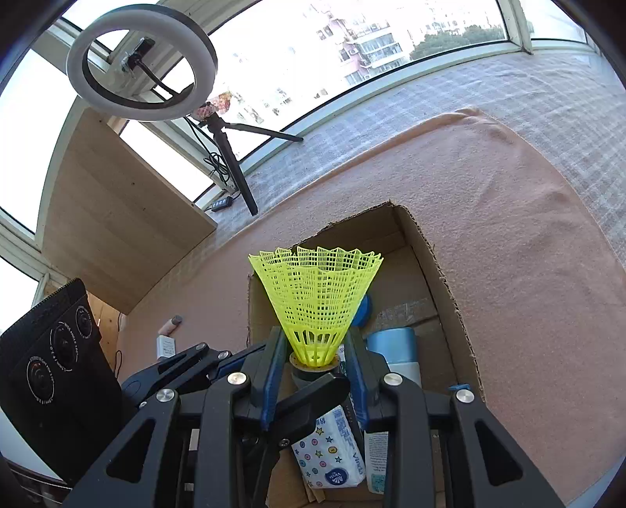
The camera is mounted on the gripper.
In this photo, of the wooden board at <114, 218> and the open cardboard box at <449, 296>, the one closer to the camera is the open cardboard box.
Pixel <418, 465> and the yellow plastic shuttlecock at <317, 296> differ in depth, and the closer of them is pixel <418, 465>.
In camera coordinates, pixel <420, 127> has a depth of 11.3 inches.
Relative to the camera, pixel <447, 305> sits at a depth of 5.8 inches.
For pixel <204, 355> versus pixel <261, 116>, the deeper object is pixel <261, 116>.
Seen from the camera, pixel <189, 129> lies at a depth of 15.1 inches.
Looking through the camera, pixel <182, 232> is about 18.4 inches away.
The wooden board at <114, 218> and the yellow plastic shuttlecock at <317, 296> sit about 21.6 inches from each other.
